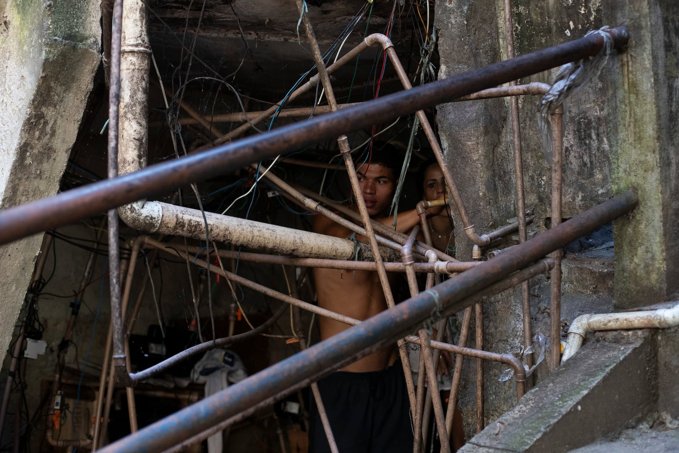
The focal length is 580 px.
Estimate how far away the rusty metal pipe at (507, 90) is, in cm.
216.2
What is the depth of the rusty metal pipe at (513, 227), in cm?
271.1
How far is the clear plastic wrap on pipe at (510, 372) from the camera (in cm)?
257.0
